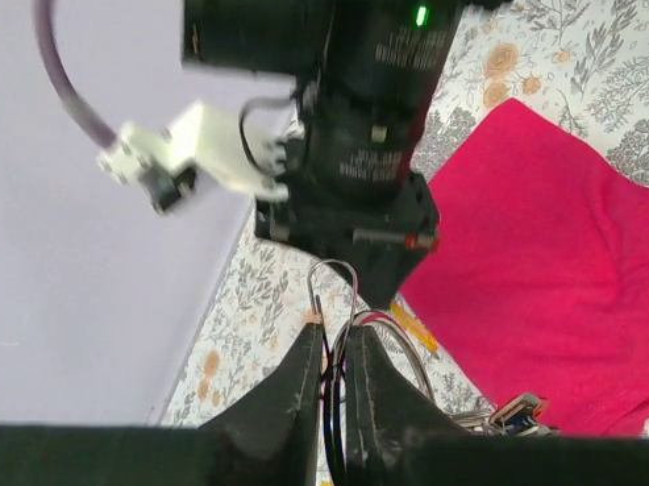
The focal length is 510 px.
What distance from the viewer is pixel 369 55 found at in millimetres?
215

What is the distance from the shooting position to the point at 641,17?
17.59 inches

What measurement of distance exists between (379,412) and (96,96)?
69.0 centimetres

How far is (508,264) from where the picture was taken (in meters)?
0.45

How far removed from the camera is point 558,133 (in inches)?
17.98

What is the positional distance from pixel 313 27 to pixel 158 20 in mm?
565

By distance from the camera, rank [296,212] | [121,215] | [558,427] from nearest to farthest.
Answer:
[296,212]
[558,427]
[121,215]

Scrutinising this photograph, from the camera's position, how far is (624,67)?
0.44 metres

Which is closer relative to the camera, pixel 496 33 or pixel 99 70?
pixel 496 33

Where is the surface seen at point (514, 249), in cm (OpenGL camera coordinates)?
(16.9, -0.6, -45.0)

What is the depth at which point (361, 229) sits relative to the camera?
10.49 inches

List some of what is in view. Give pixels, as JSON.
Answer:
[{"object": "thin silver wire keyring", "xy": [511, 411]}]

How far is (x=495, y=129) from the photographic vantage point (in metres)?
0.50

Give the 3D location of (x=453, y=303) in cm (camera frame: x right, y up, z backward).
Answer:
(12.4, -5.8, -48.3)

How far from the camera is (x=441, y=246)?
0.51 metres

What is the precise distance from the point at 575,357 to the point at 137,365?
65.5 cm

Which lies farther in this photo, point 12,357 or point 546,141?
point 12,357

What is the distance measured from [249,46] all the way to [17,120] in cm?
53.8
